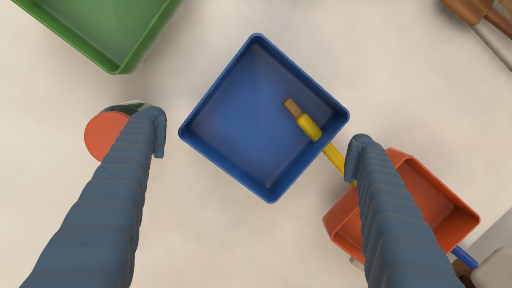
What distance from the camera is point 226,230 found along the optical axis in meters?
0.434

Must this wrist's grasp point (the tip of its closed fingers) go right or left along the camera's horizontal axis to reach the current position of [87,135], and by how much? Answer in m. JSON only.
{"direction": "left", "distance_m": 0.181}

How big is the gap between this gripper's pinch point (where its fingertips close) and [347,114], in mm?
104

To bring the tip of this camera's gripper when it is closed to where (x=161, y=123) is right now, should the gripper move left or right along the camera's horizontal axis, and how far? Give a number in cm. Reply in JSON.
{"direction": "left", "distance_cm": 8.8}

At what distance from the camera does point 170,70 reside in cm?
37.4

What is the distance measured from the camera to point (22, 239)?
42.1 cm

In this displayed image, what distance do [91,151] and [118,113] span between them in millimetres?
51

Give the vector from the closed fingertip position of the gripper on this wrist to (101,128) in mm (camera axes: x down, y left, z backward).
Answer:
(-14, 165, 5)

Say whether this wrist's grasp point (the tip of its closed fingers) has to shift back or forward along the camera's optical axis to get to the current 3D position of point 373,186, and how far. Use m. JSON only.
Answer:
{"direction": "back", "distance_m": 0.135}

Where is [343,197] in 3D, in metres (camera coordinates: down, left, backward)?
(0.071, -0.116, -0.371)

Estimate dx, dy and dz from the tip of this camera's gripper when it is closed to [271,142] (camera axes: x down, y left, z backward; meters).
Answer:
(0.001, -0.018, -0.052)

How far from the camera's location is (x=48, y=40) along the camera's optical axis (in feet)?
1.173

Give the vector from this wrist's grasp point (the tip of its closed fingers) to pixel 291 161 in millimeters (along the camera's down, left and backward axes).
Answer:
(25, -45, -58)

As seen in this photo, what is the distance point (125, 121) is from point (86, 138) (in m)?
0.046

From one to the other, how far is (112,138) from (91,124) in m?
0.025

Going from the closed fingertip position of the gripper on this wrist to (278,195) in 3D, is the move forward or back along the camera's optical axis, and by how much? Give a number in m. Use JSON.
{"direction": "forward", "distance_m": 0.027}

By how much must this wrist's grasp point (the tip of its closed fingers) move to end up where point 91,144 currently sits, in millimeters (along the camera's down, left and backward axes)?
(3, 178, 1)

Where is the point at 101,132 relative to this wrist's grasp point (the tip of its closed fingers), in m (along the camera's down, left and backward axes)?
(-0.009, 0.166, 0.004)

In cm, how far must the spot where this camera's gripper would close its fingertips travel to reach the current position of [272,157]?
6.3

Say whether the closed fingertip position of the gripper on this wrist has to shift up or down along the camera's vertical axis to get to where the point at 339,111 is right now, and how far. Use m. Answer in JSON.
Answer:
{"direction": "up", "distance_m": 0.036}
